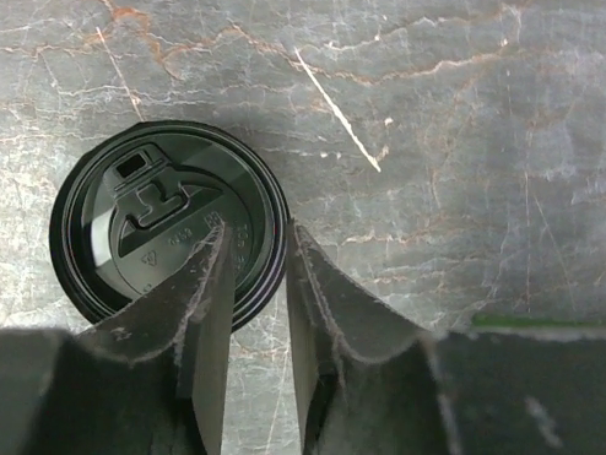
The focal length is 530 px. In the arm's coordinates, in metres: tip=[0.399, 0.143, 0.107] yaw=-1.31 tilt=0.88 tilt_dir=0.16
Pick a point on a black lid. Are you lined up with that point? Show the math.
Black lid: at (171, 178)
Where the gripper would land if lowered vertically: (244, 218)
Gap right in the image ≈ -0.028 m
Gap up in the image ≈ 0.016 m
Image right, in the arm's axes = (cos(yaw), sin(yaw)) = (cos(-1.31), sin(-1.31)) = (0.258, -0.966)
Image up, in the arm's axes = (-sin(yaw), cos(yaw)) = (0.966, 0.258)
Move = gap right × image right + gap up × image up = -0.028 × (0.258, -0.966) + 0.016 × (0.966, 0.258) = (0.008, 0.031) m
Goal = tip + move = (0.399, 0.143) + (0.008, 0.031) = (0.407, 0.174) m
Distance to move = √(0.008² + 0.031²) = 0.032 m
Lined up (within 0.02 m)? 0.032 ≥ 0.02, so no
